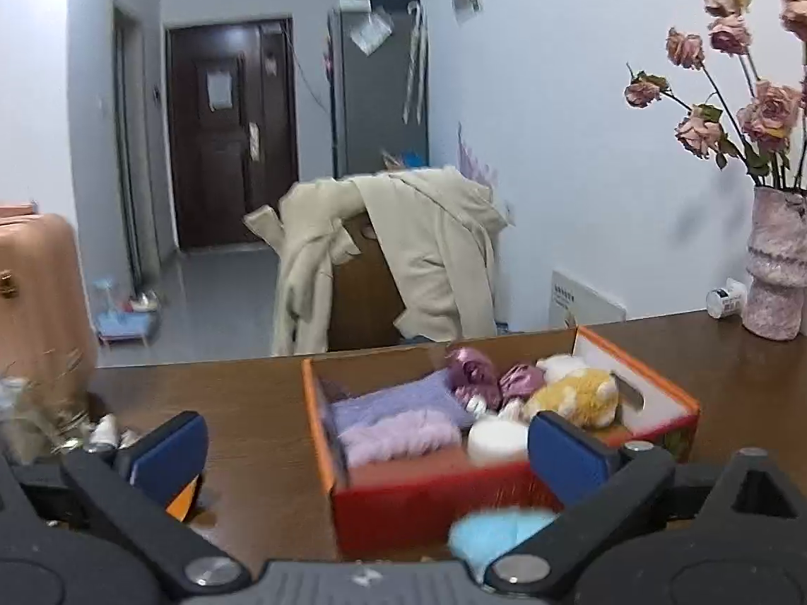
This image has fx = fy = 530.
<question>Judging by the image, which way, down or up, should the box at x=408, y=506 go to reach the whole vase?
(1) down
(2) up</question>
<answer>(2) up</answer>
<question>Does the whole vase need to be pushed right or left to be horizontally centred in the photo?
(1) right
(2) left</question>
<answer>(2) left</answer>
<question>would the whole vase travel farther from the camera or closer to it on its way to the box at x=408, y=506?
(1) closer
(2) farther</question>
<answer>(1) closer</answer>
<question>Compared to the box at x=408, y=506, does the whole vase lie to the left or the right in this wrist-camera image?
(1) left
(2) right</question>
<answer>(2) right</answer>
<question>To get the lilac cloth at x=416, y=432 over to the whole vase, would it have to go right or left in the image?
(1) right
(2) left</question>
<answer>(1) right</answer>
